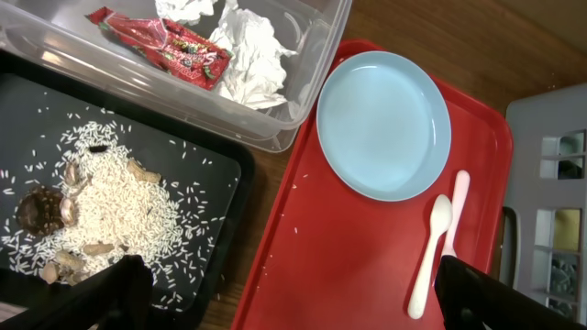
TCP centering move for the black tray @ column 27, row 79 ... Left: 25.2 cm and up: 2.3 cm.
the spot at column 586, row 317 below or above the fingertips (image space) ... Below.
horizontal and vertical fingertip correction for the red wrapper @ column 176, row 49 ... Left: 11.9 cm and up: 4.6 cm.
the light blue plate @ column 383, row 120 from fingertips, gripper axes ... Right: 11.4 cm, down: 4.3 cm and forward: 29.6 cm.
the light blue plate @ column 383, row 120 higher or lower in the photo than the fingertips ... Higher.
